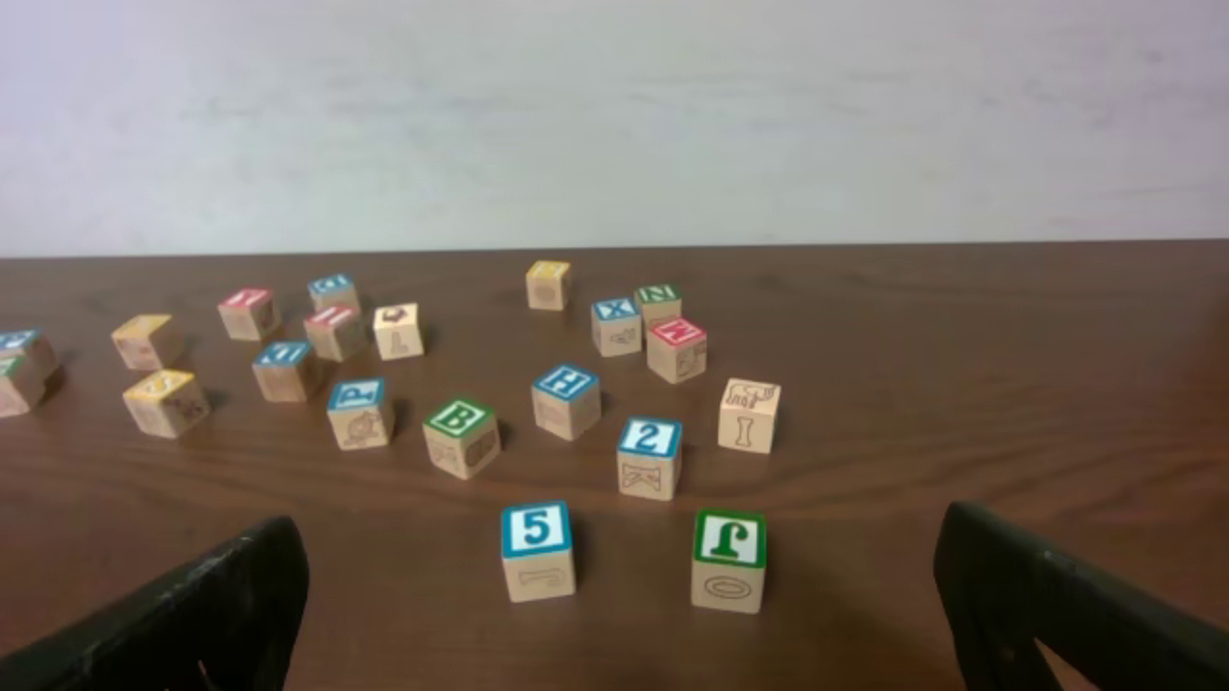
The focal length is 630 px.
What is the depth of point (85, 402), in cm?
42.9
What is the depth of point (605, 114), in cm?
55.7
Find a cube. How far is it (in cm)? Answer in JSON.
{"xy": [650, 442], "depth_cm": 32.0}
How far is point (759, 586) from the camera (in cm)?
25.9
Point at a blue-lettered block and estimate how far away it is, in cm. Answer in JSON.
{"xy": [360, 405], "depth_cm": 36.0}
